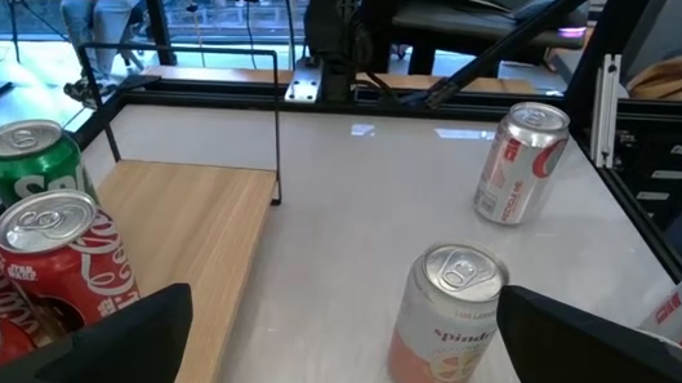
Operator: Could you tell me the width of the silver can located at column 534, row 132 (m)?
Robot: ~0.063 meters.
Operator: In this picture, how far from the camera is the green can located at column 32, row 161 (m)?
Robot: ~0.289 meters.
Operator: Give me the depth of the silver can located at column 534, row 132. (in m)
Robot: ~0.397 meters.
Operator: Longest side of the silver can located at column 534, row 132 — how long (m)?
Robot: ~0.129 meters.
